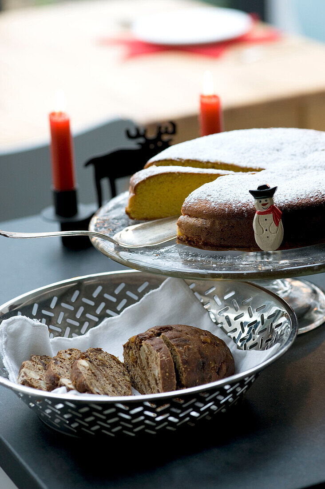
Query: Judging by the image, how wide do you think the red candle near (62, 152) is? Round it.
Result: About 1 inch.
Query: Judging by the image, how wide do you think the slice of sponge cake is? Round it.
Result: About 2 inches.
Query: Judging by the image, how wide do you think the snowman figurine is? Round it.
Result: About 1 inch.
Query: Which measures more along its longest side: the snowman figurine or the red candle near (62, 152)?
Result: The red candle.
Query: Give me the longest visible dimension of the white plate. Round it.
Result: About 10 inches.
